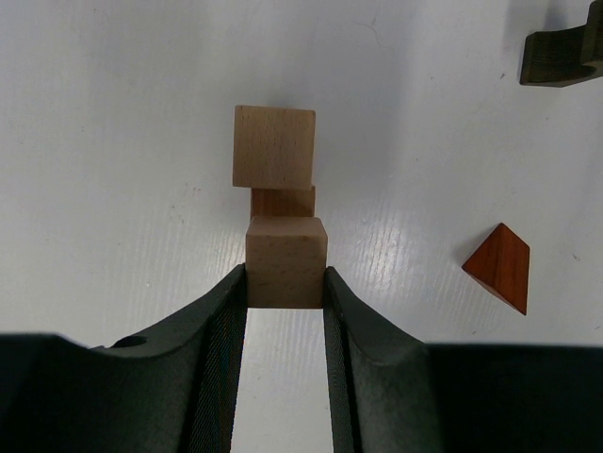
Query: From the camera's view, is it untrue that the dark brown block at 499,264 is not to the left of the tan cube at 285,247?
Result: no
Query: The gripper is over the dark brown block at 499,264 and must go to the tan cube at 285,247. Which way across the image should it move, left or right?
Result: left
